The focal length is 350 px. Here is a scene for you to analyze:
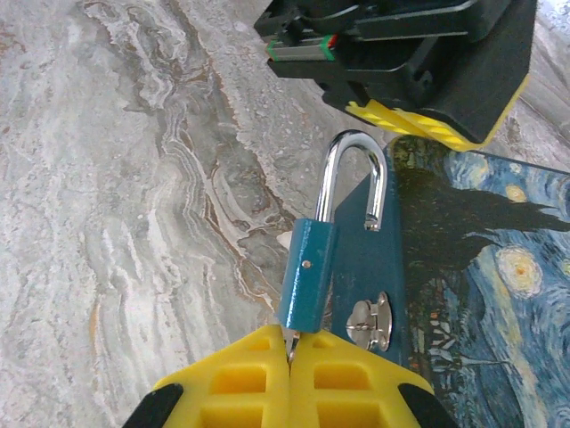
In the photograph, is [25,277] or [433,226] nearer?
[433,226]

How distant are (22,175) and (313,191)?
0.17 metres

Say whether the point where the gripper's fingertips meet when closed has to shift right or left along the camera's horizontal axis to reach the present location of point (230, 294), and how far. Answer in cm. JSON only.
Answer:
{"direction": "left", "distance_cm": 3.2}

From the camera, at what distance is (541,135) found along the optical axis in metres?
0.31

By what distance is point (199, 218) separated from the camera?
0.657ft

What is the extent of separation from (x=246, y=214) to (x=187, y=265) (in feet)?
0.15

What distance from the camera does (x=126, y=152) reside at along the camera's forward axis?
205mm

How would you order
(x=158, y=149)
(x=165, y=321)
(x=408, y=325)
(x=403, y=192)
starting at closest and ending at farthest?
(x=408, y=325)
(x=403, y=192)
(x=165, y=321)
(x=158, y=149)

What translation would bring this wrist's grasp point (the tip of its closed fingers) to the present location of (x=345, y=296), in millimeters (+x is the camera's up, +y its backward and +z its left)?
(-5, -79, -28)

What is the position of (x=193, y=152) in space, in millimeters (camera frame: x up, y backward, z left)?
(38, -215, 58)

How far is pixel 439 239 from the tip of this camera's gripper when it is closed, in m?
0.08

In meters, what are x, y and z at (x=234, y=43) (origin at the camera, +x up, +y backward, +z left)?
(0.128, -0.260, 0.039)

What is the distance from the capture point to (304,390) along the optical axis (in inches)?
2.46

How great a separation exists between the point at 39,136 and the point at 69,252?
0.07 m

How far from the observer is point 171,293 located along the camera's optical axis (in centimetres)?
18.1

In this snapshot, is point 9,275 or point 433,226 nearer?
point 433,226

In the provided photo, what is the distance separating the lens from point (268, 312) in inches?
7.44

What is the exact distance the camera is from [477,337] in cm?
13.0

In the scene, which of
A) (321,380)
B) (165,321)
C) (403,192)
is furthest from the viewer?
(165,321)

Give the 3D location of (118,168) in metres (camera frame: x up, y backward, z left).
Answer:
(0.026, -0.199, 0.097)

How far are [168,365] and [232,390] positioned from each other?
0.361 feet

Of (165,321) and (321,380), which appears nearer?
(321,380)

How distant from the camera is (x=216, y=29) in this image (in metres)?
0.26

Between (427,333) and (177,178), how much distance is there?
0.509 feet

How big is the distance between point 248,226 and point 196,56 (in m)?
0.13

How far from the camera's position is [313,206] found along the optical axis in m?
0.22

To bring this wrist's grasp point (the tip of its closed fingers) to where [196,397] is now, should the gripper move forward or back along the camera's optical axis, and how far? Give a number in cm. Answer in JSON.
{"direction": "back", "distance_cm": 3.3}
